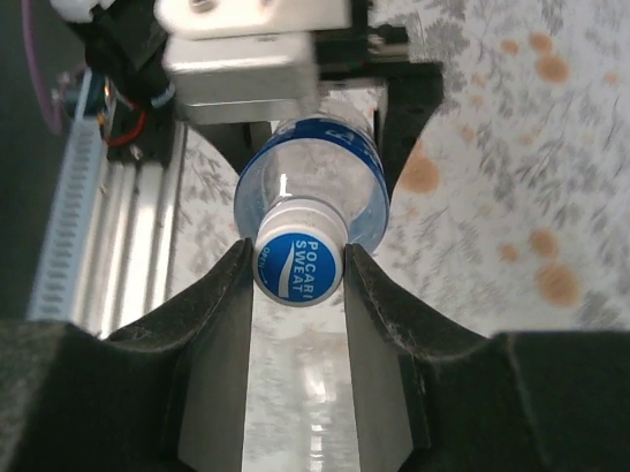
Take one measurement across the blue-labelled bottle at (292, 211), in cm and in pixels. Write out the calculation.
Real span: about 6.3 cm
Endpoints: (238, 230), (384, 180)
Span in the image = sqrt((384 - 238)^2 + (230 - 180)^2) = 154 px
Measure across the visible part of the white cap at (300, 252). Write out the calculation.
Real span: about 2.7 cm
Endpoints: (254, 245), (342, 259)
Span in the image = sqrt((342 - 254)^2 + (259 - 245)^2) = 89 px
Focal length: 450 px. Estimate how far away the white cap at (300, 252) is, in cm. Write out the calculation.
Distance from the camera = focal length * real span / span in the image = 450 * 2.7 / 89 = 13.7 cm
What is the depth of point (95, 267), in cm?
45.5
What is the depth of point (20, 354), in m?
0.03
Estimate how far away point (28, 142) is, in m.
0.51
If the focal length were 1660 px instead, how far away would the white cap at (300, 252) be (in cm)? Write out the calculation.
Distance from the camera = focal length * real span / span in the image = 1660 * 2.7 / 89 = 50.4 cm
